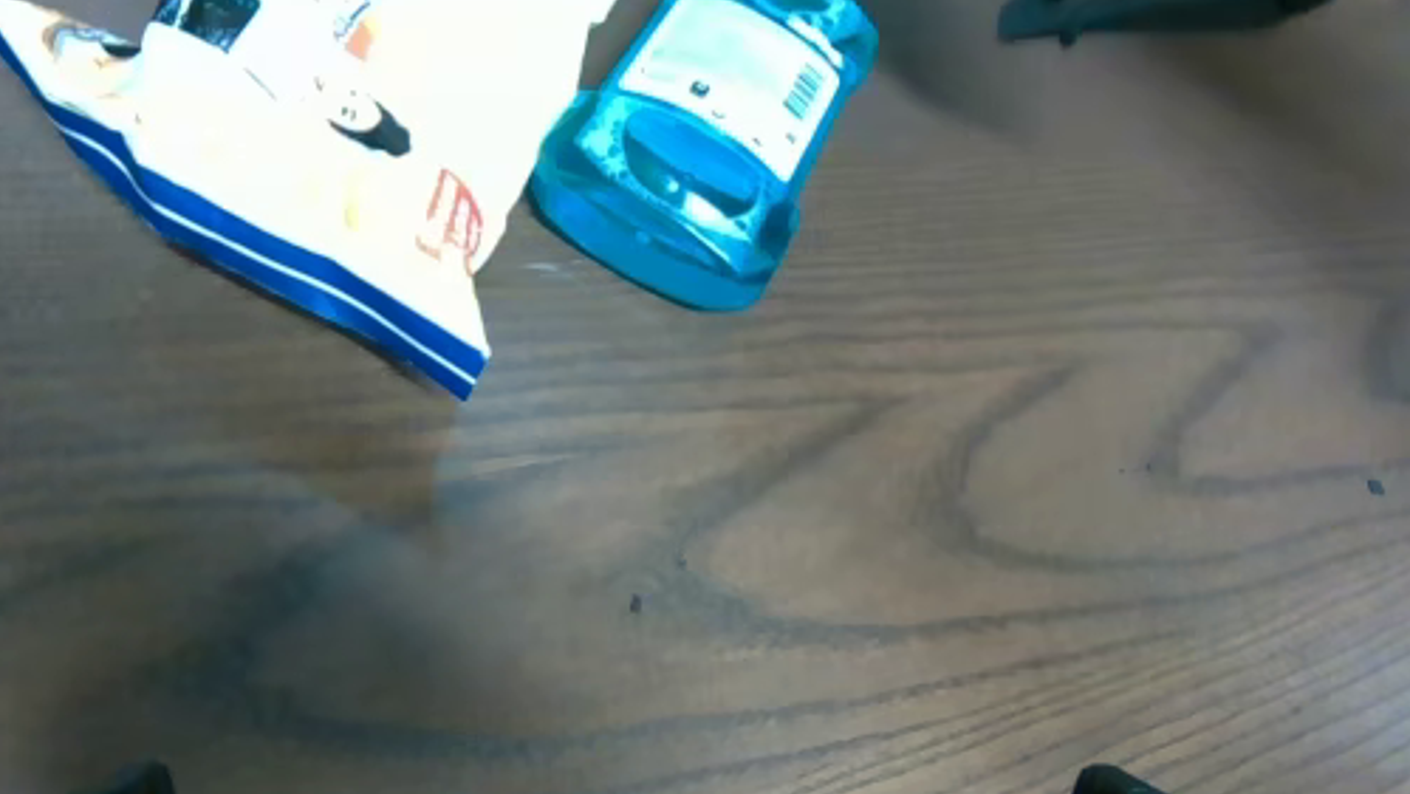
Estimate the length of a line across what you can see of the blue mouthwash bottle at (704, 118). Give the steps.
Real span ≈ 6.3 cm
Endpoints: (615, 77), (810, 166)
Span in pixels = sqrt((810 - 615)^2 + (166 - 77)^2) = 214 px
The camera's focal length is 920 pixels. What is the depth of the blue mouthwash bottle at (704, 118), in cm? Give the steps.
Depth = focal length * real span / span in pixels = 920 * 6.3 / 214 = 27.1 cm
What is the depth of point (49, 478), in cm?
20.7
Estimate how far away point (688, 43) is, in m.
0.276
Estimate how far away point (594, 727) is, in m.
0.223
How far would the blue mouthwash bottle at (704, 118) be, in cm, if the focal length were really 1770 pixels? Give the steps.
Depth = focal length * real span / span in pixels = 1770 * 6.3 / 214 = 52.1 cm
